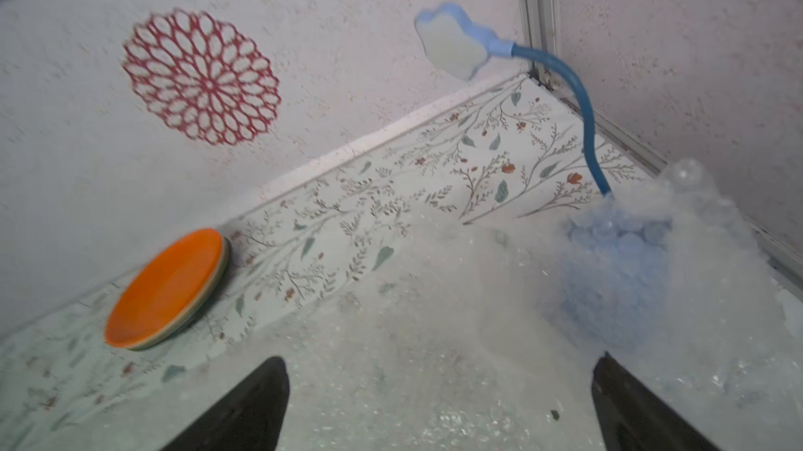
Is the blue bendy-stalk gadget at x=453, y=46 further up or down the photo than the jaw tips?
The blue bendy-stalk gadget at x=453, y=46 is further up in the photo.

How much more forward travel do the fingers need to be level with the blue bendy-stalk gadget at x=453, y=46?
15 cm or so.

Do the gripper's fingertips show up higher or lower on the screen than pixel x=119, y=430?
The gripper's fingertips are higher in the image.

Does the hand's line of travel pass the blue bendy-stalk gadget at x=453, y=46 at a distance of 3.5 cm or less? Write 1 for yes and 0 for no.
0

